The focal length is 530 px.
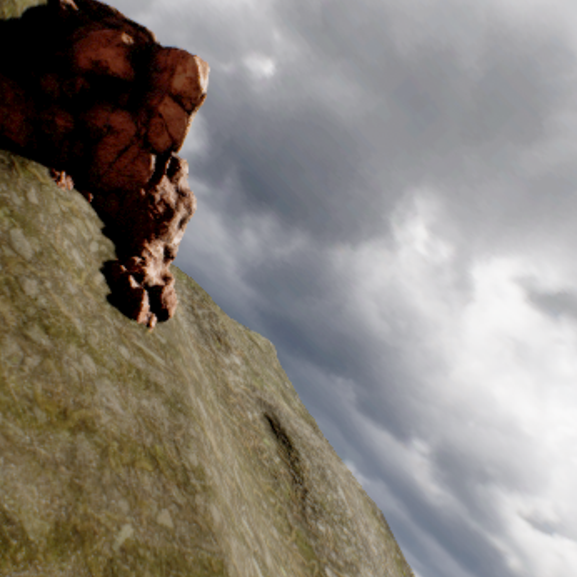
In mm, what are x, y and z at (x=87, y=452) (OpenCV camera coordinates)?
(-5332, 4303, 14238)

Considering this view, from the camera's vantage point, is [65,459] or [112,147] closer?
[65,459]

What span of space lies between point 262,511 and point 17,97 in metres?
23.8

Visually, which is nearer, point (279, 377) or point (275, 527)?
point (275, 527)

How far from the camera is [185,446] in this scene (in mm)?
18430

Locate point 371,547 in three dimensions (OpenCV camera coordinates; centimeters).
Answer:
(676, 2141, 4561)

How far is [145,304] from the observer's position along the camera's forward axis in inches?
839

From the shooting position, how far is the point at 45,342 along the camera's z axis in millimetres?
15214

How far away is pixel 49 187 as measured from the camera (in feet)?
66.1

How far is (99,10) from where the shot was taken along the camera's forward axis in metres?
24.8

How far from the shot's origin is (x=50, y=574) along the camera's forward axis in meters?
11.2

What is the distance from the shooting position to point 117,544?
13.2 m

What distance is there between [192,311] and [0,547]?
3683cm

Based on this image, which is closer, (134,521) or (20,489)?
(20,489)

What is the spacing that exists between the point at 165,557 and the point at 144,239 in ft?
46.2

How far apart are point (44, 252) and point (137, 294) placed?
4.39 m

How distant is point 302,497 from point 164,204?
22.7 m

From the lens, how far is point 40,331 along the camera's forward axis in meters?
15.3

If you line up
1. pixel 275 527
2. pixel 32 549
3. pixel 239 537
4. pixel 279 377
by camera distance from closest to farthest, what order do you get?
pixel 32 549 < pixel 239 537 < pixel 275 527 < pixel 279 377

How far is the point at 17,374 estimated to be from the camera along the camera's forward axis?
538 inches

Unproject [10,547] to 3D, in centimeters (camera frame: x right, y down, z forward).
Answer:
(-556, 514, 1083)

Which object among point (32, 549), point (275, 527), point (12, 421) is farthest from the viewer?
point (275, 527)

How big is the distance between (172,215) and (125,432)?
41.4ft
